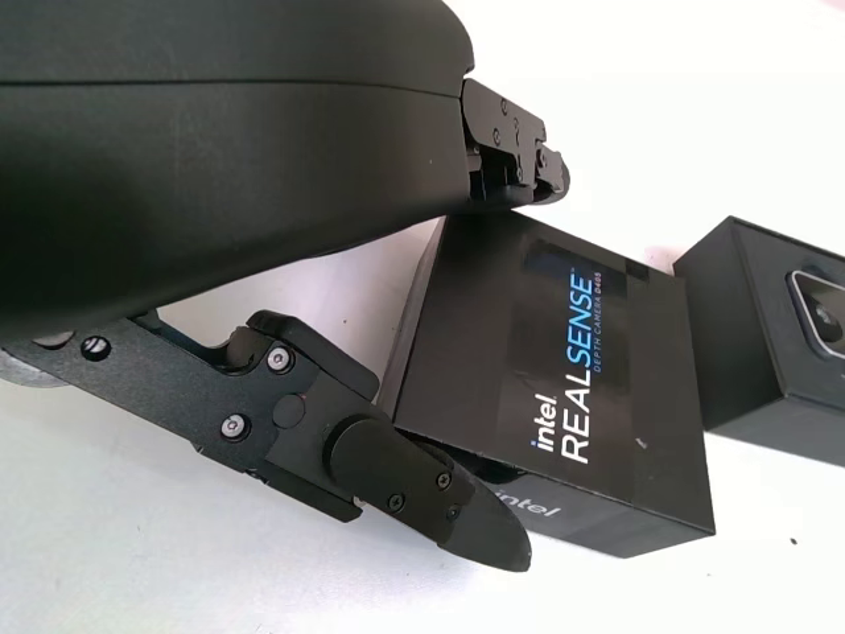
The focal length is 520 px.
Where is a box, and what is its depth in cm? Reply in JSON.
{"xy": [770, 379], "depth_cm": 17.5}
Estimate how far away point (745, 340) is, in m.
0.187
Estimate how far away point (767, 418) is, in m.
0.181
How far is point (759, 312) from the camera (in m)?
0.186
